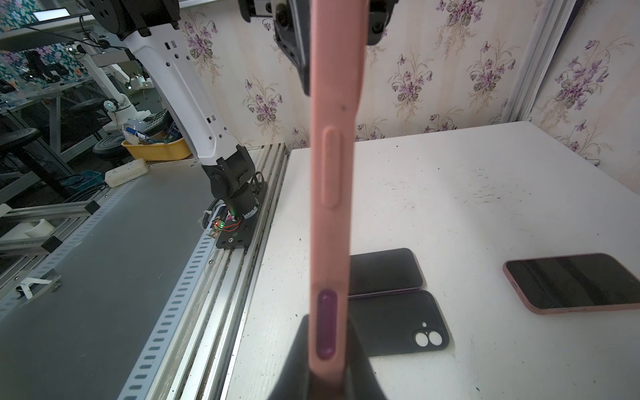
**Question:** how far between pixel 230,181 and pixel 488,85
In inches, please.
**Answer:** They're about 29.6in apart.

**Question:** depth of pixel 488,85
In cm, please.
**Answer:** It's 65.7cm away.

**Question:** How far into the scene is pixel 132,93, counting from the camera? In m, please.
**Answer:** 1.028m or so.

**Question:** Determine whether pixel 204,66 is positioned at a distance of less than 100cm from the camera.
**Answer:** yep

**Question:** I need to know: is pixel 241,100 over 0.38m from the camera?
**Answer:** yep

